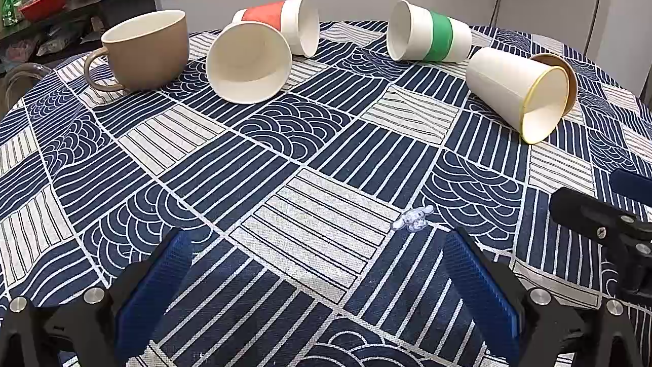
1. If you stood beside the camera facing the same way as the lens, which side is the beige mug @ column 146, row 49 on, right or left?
left
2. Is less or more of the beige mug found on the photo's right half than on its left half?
less
